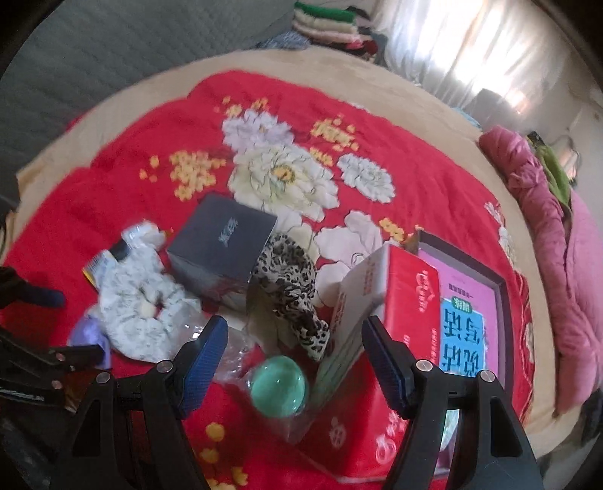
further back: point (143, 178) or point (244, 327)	point (143, 178)
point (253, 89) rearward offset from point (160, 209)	18.4 centimetres
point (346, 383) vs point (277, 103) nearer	point (346, 383)
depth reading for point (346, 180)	34.2 centimetres
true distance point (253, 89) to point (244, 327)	50.3 centimetres
